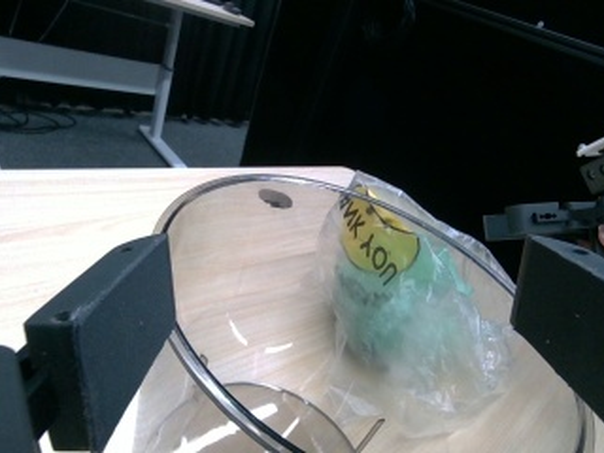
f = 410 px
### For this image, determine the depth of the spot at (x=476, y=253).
21 centimetres.

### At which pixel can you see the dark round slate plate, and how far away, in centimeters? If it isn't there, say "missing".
missing

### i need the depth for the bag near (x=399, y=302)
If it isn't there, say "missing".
21 centimetres.

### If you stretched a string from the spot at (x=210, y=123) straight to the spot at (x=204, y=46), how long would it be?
48 centimetres.

